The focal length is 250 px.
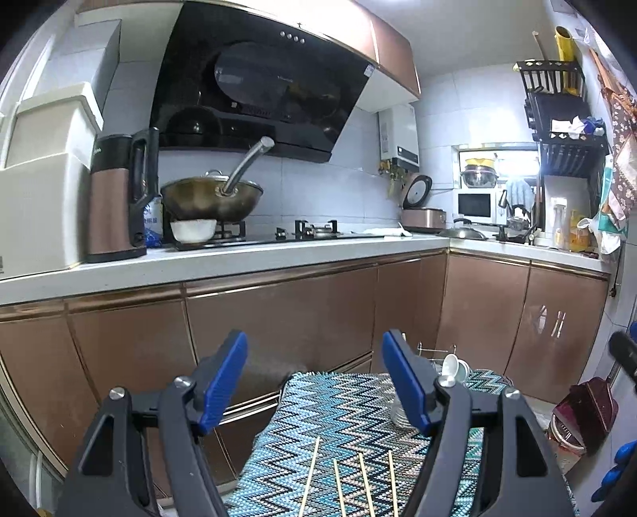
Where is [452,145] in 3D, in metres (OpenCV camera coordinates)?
(1.033, -0.926, 1.466)

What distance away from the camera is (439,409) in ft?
0.23

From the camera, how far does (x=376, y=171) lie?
1.54 m

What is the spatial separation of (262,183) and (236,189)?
1.732 ft

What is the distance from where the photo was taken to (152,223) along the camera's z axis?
58.8cm

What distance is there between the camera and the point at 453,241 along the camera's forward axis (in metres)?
1.08

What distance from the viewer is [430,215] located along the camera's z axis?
57.31 inches

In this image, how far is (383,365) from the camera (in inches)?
34.79

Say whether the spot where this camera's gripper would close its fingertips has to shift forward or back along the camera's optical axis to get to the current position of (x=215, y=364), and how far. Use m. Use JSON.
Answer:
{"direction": "back", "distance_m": 0.037}

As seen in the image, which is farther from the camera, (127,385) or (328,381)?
(328,381)

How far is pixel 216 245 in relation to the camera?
0.54m

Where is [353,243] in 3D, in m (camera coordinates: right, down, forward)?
(0.105, -0.067, 0.663)

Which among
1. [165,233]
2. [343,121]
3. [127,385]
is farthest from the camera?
[343,121]

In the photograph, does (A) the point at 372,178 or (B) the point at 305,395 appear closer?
(B) the point at 305,395

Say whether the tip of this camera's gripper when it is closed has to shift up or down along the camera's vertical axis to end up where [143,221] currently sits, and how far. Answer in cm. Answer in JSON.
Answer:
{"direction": "up", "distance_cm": 12.8}

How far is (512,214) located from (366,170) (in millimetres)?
961

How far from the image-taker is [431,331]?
1.14 m

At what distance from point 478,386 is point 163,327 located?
2.442 ft

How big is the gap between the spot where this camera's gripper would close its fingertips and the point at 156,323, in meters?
0.40

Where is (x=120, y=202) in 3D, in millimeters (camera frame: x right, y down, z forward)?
(-380, -128, 352)

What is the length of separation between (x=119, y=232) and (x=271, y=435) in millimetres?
498

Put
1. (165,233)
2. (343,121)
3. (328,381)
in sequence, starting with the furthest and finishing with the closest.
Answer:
1. (343,121)
2. (165,233)
3. (328,381)

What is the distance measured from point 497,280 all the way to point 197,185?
1.24m

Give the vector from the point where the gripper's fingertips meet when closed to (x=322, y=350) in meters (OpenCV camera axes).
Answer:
(0.020, 0.200, 0.534)

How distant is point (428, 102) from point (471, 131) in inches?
18.05

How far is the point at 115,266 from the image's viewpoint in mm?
321

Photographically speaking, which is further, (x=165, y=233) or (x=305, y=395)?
(x=165, y=233)
